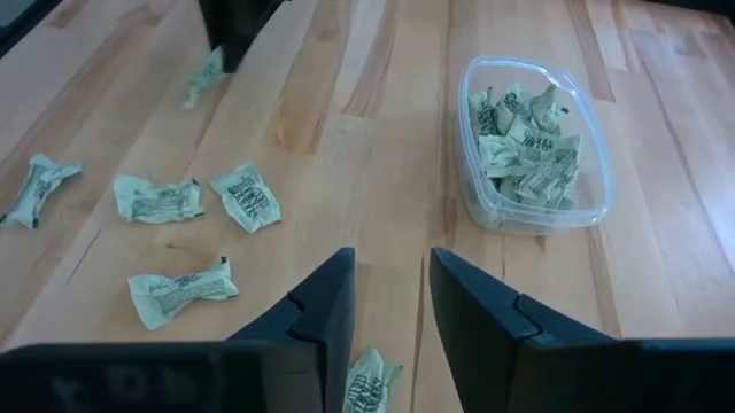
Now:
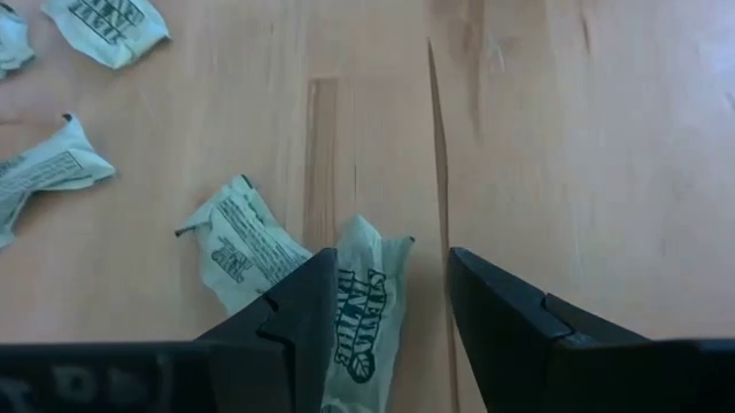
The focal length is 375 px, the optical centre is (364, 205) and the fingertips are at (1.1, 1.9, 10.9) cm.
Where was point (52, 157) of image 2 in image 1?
[214, 280]
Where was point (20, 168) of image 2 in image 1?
[195, 283]
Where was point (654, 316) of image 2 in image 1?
out of view
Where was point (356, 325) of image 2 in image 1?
[363, 407]
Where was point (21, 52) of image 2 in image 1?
[195, 208]
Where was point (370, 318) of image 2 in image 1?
[371, 405]
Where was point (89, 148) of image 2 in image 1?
[229, 278]
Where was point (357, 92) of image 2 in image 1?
[380, 276]
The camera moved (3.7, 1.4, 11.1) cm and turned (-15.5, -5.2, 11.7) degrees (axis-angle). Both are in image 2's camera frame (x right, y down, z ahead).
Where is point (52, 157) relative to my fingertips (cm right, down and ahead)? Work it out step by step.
Match in image 1: (214, 280)
Lens distortion: small
Without the rotation = (214, 280) rotated by (15.5, 5.2, -11.7) degrees = (263, 201)
Parallax in x = 263 − 52 = 211 px
Pixels from centre = 263 − 364 = -101 px
Depth = (focal length × move right − pixels from centre × move ahead) ÷ parallax = (375 × 3.7 − (-101) × 11.1) ÷ 211 = (1387.5 − (-1121.1)) ÷ 211 = 2508.6 ÷ 211 = 11.9 cm
Right of the camera ≈ -10.1 cm
Down from the camera ≈ -1.5 cm
Offset = (right, down, depth) − fingertips = (-10.1, -1.5, 11.9) − (1.1, 1.9, 10.9) = (-11.2, -3.4, 1.0) cm
Between the fingers? no
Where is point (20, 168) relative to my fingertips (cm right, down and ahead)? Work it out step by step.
Match in image 1: (195, 283)
Lens distortion: small
Without the rotation = (195, 283) rotated by (15.5, 5.2, -11.7) degrees = (246, 207)
Parallax in x = 246 − 20 = 226 px
Pixels from centre = 246 − 364 = -118 px
Depth = (focal length × move right − pixels from centre × move ahead) ÷ parallax = (375 × 3.7 − (-118) × 11.1) ÷ 226 = (1387.5 − (-1309.8)) ÷ 226 = 2697.3 ÷ 226 = 11.9 cm
Right of the camera ≈ -11.1 cm
Down from the camera ≈ -1.2 cm
Offset = (right, down, depth) − fingertips = (-11.1, -1.2, 11.9) − (1.1, 1.9, 10.9) = (-12.2, -3.1, 1.0) cm
Between the fingers? no
